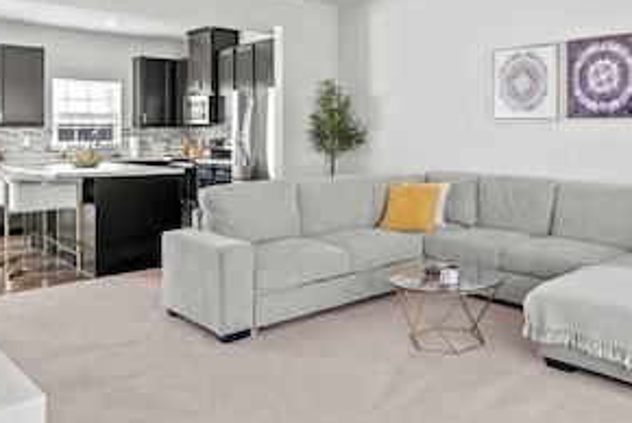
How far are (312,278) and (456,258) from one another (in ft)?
3.42

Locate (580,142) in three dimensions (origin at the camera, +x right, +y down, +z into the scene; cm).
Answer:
(197, -50, 446)

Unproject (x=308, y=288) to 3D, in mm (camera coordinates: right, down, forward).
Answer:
(-19, 459, 4101)

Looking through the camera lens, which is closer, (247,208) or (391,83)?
(247,208)

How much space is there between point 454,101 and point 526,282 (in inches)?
78.1

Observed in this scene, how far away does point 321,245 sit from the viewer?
4.28 m

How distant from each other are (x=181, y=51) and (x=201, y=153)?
1.66m

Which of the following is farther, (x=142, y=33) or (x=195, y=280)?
(x=142, y=33)

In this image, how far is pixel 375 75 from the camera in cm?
616

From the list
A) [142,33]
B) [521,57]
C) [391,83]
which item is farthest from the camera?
[142,33]

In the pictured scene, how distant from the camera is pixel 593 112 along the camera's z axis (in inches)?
170

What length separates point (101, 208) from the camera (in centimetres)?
567

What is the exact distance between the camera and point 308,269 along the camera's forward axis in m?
4.06

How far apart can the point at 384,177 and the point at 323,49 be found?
2.00 metres

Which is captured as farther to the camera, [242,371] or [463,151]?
[463,151]

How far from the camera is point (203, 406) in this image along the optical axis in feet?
9.87

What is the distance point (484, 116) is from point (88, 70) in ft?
19.0

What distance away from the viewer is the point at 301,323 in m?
4.09

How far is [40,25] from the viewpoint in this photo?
27.3 feet

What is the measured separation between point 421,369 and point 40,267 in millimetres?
4160

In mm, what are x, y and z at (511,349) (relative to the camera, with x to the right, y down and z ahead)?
(1060, 736, 3422)

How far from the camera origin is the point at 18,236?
7969 mm

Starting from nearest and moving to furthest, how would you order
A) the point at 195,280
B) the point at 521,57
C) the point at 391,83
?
the point at 195,280 < the point at 521,57 < the point at 391,83
